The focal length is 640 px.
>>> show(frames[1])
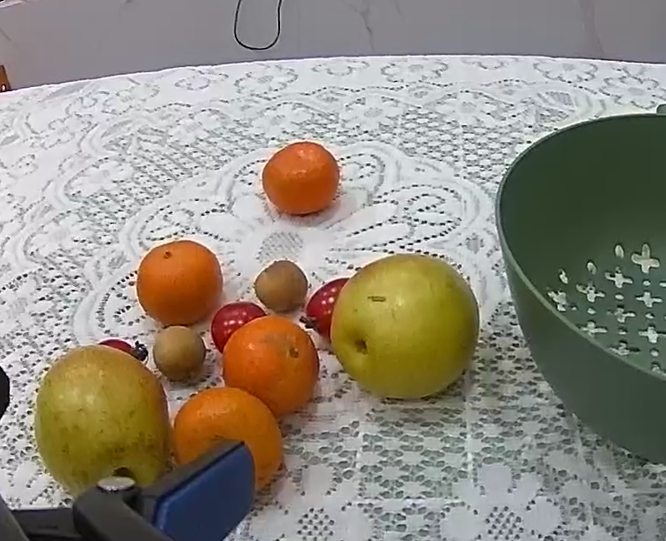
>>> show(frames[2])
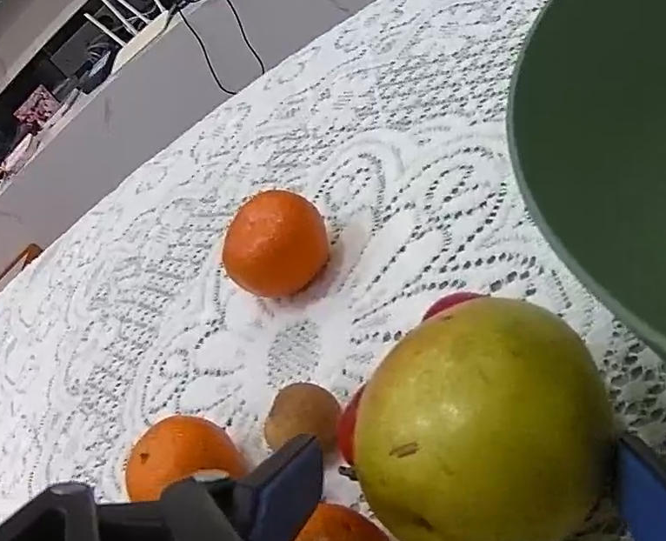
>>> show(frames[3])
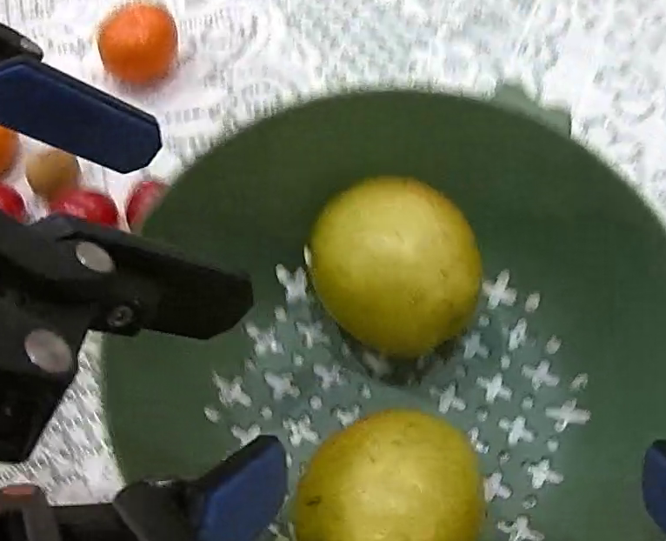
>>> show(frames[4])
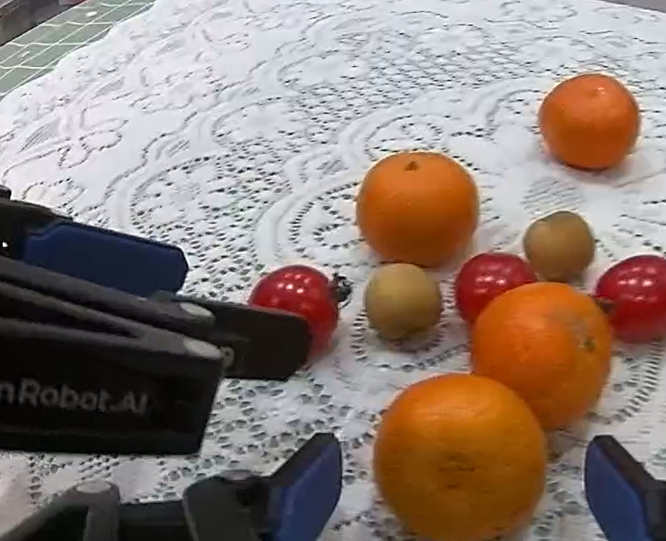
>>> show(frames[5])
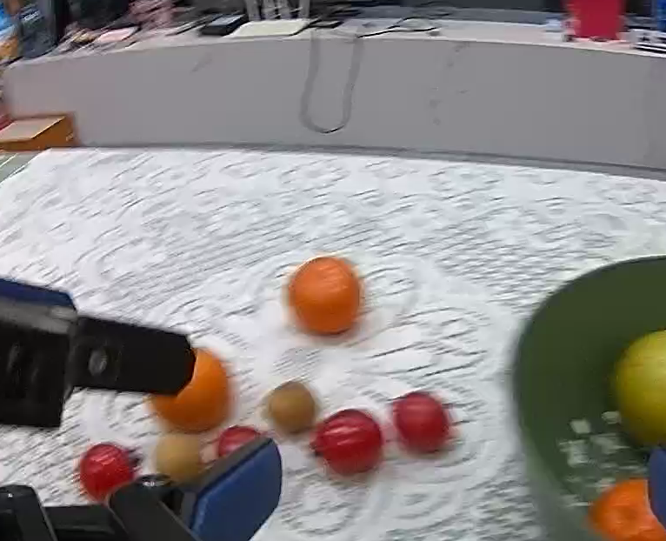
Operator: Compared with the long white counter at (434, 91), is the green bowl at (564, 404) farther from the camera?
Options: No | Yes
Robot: No
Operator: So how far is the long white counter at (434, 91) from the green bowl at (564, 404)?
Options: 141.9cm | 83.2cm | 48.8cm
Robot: 141.9cm
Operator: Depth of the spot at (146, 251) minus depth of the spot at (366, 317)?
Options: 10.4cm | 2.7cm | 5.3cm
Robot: 10.4cm
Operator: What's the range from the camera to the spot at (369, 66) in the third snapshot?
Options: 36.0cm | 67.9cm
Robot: 36.0cm
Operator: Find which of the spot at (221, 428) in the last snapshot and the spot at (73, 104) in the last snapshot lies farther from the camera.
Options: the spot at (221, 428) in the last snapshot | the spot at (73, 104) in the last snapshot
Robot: the spot at (73, 104) in the last snapshot
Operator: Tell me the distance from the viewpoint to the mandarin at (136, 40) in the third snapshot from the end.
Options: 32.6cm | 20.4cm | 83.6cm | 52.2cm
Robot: 32.6cm
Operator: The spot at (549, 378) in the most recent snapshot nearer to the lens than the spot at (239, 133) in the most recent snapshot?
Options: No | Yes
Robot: Yes
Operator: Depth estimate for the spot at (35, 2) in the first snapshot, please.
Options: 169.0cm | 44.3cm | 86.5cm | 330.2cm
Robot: 169.0cm
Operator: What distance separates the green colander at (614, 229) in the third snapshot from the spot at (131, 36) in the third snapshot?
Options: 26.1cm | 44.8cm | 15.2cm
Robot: 26.1cm
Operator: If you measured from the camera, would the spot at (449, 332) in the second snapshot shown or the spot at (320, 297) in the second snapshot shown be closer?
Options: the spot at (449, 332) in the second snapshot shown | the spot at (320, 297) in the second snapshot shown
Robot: the spot at (449, 332) in the second snapshot shown
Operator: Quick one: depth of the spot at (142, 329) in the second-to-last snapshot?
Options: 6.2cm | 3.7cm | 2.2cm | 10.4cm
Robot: 10.4cm
